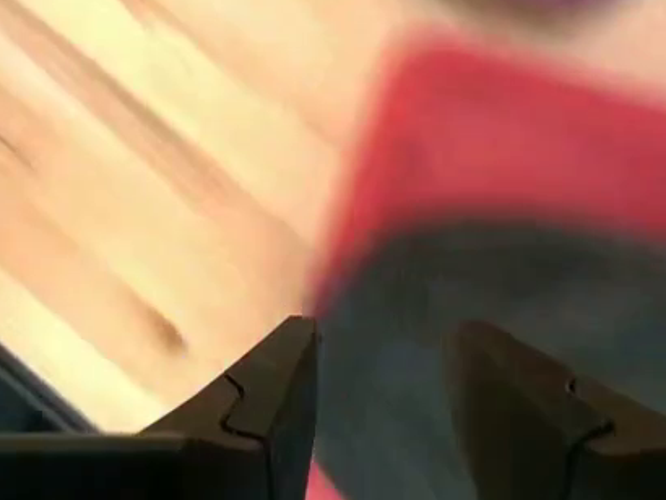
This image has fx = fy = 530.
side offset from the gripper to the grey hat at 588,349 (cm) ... right: 11.5
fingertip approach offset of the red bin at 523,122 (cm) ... 16.8
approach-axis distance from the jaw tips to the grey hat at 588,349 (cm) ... 12.9
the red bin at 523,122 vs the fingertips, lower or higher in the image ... higher
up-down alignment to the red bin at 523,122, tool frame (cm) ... up: 1.8
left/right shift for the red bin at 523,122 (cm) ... right: 8.3
